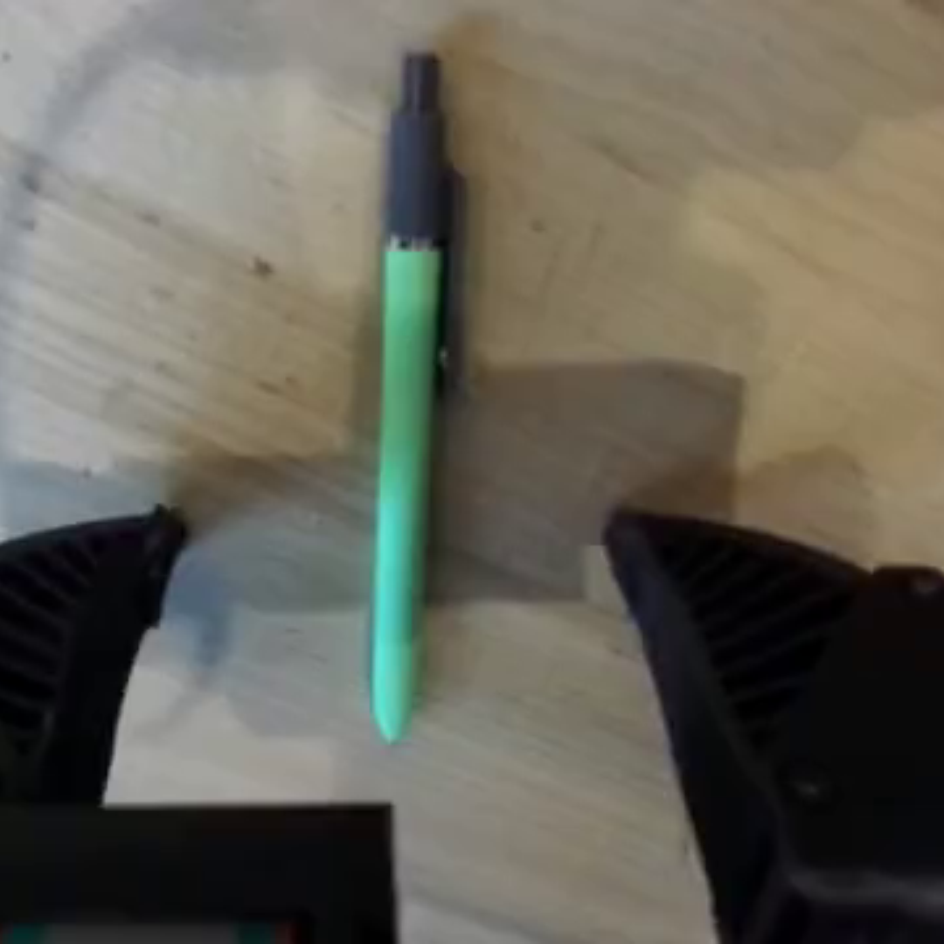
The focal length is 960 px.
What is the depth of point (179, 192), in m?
0.179
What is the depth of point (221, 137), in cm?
17.6
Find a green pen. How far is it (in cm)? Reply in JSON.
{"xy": [410, 418], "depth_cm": 18.2}
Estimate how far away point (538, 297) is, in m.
0.188
